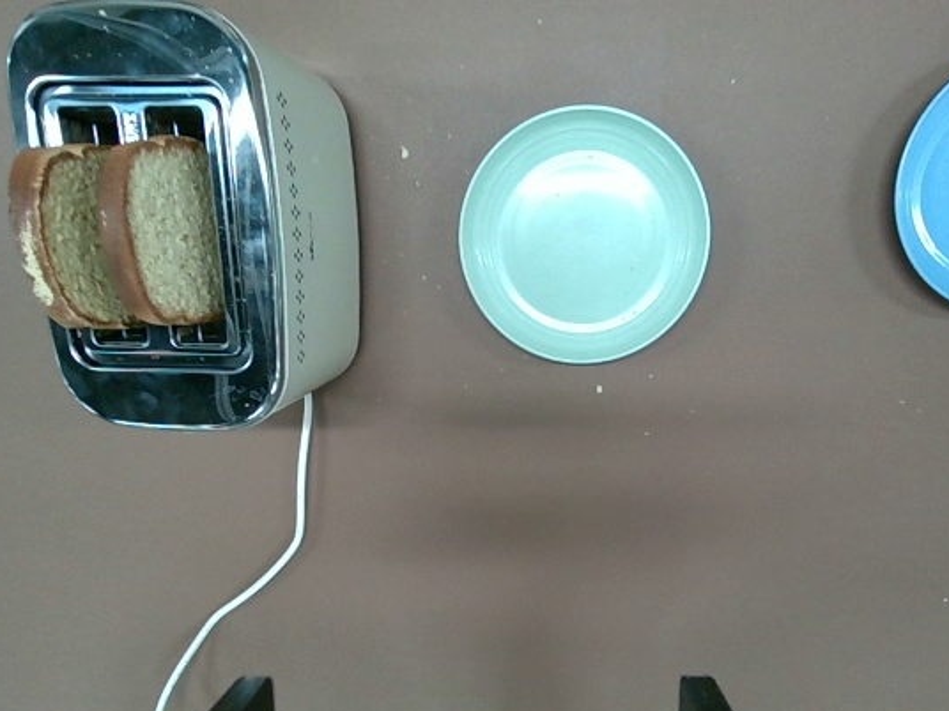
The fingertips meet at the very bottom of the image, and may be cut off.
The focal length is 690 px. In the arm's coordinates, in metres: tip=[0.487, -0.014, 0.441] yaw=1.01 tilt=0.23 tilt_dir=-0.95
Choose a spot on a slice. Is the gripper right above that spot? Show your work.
Slice: at (156, 190)
Spot straight below the gripper: (556, 352)
Error right in the picture ~ -0.215 m
Error up in the picture ~ 0.127 m
Picture right, in the arm's axes = (cos(yaw), sin(yaw)) = (cos(1.01), sin(1.01)) = (0.532, 0.847)
Picture up, in the arm's axes = (-sin(yaw), cos(yaw)) = (-0.847, 0.532)
Move = error right * picture right + error up * picture up = -0.215 * (0.532, 0.847) + 0.127 * (-0.847, 0.532) = (-0.222, -0.115) m
Goal = tip + move = (0.487, -0.014) + (-0.222, -0.115) = (0.265, -0.129) m
Distance to move = sqrt((-0.222)**2 + (-0.115)**2) = 0.250 m
Lined up (within 0.02 m)? 0.250 >= 0.02, so no
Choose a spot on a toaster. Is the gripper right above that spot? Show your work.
Toaster: at (105, 71)
Spot straight below the gripper: (556, 352)
Error right in the picture ~ -0.246 m
Error up in the picture ~ 0.193 m
Picture right, in the arm's axes = (cos(yaw), sin(yaw)) = (cos(1.01), sin(1.01)) = (0.532, 0.847)
Picture up, in the arm's axes = (-sin(yaw), cos(yaw)) = (-0.847, 0.532)
Move = error right * picture right + error up * picture up = -0.246 * (0.532, 0.847) + 0.193 * (-0.847, 0.532) = (-0.294, -0.106) m
Goal = tip + move = (0.487, -0.014) + (-0.294, -0.106) = (0.193, -0.120) m
Distance to move = sqrt((-0.294)**2 + (-0.106)**2) = 0.313 m
Lined up (within 0.02 m)? 0.313 >= 0.02, so no
